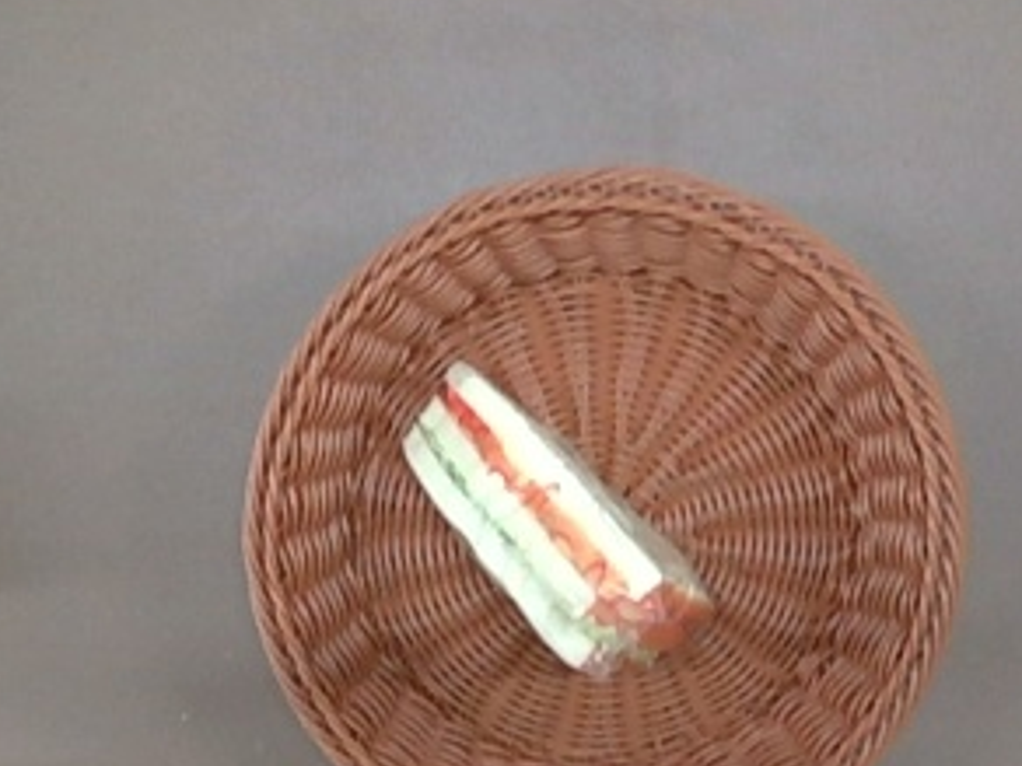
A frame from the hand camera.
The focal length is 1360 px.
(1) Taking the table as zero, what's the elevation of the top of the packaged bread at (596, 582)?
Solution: 129 millimetres
